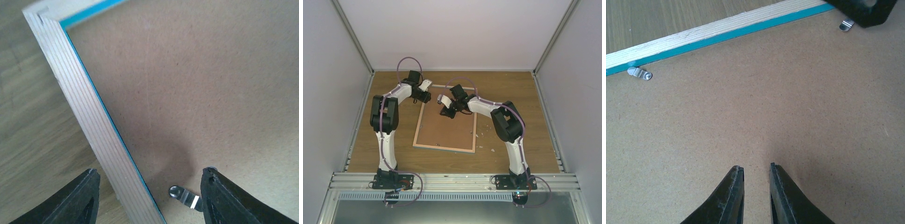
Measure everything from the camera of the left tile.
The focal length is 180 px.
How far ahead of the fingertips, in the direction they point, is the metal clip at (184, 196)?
0.9 centimeters
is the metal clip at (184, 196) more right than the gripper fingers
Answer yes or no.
yes
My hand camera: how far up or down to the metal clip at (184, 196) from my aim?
2.3 centimeters down
